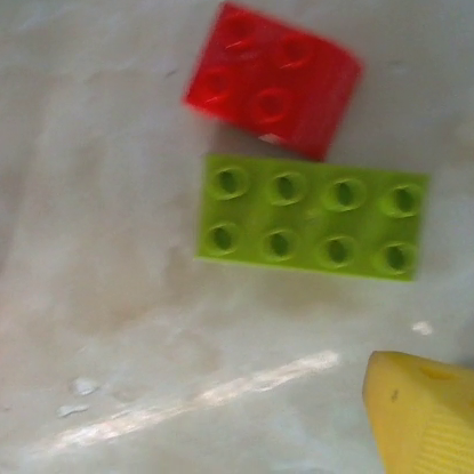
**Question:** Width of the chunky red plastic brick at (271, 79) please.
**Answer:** 3.0 centimeters.

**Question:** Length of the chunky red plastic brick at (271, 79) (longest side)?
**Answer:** 4.7 centimeters.

